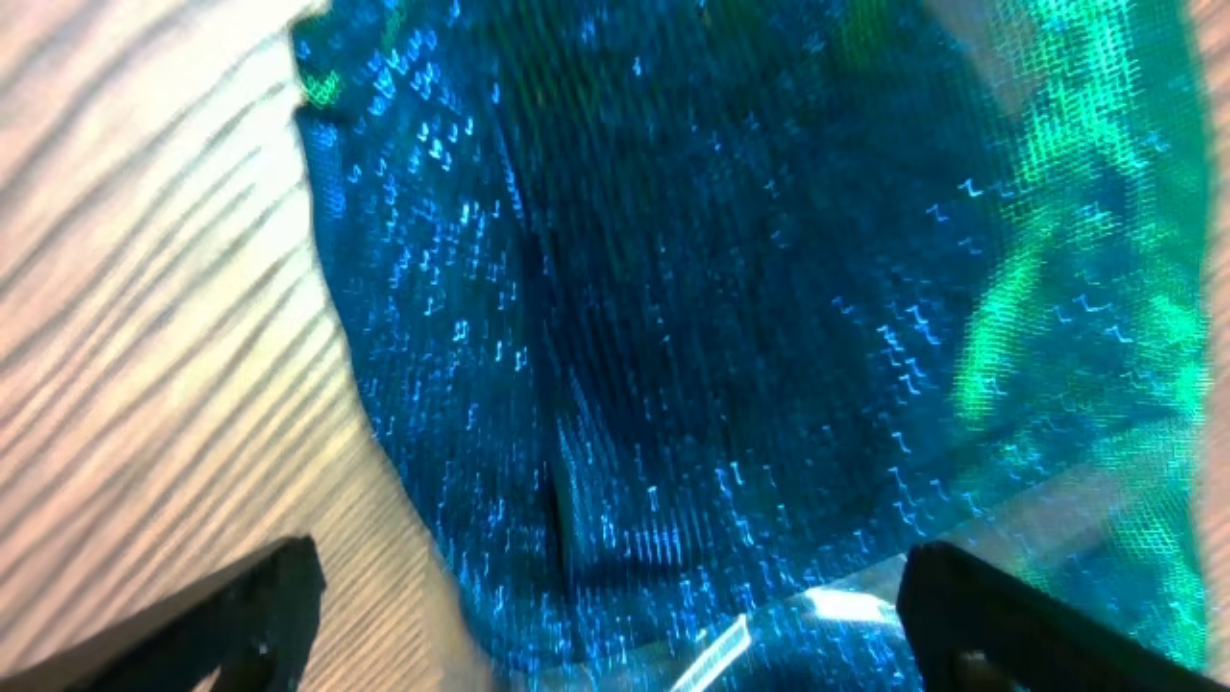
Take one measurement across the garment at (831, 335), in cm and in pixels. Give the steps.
Physical span ~ 22.5 cm
Endpoints: (346, 335), (1202, 335)
Span in the image = 1202 - 346 = 856 px
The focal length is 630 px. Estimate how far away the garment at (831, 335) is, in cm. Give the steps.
Depth = focal length * physical span / span in the image = 630 * 22.5 / 856 = 16.6 cm
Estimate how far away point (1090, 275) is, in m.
0.162
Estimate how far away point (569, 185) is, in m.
0.138
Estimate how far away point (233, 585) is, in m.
0.074
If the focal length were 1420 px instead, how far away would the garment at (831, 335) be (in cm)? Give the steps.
Depth = focal length * physical span / span in the image = 1420 * 22.5 / 856 = 37.3 cm
